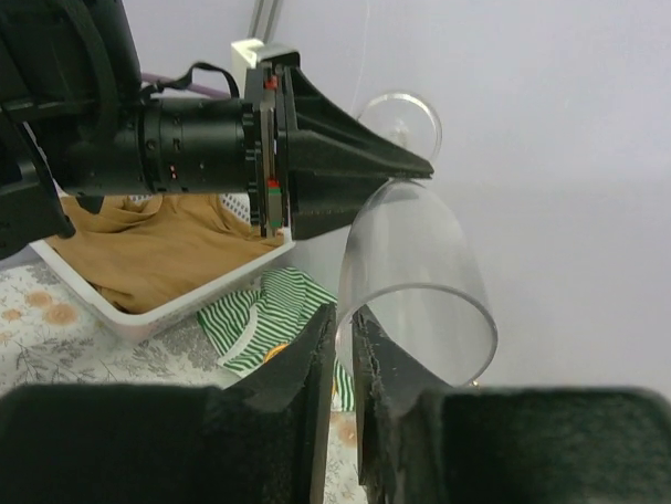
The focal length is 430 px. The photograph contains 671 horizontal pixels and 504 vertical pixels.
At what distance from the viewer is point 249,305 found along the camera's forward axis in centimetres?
72.0

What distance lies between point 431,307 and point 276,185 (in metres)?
0.11

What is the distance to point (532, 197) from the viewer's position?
20.21 inches

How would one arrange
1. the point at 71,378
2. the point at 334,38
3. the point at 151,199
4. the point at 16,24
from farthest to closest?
1. the point at 151,199
2. the point at 334,38
3. the point at 71,378
4. the point at 16,24

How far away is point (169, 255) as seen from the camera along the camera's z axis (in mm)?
686

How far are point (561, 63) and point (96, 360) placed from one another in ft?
2.19

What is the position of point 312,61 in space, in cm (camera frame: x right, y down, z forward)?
(-3.6, -29.7, 67.6)

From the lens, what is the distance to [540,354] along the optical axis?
555mm

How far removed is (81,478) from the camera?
0.03m

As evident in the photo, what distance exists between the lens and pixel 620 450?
3.1cm

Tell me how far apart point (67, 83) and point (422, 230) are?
172 millimetres

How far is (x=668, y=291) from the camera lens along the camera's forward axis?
1.462 feet

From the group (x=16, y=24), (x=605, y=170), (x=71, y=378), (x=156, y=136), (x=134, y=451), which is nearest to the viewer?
(x=134, y=451)

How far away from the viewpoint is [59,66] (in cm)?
19.3

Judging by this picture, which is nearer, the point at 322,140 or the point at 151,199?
the point at 322,140

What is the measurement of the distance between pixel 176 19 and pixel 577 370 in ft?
2.37

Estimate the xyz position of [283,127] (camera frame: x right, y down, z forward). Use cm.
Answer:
(-2.5, -6.1, 21.2)

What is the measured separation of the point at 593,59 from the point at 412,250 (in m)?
0.43

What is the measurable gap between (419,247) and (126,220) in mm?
647

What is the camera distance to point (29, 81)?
198 mm

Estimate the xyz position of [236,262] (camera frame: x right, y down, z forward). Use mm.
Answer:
(-163, 17, 717)

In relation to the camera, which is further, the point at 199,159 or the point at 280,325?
the point at 280,325

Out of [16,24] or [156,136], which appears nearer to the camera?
[16,24]
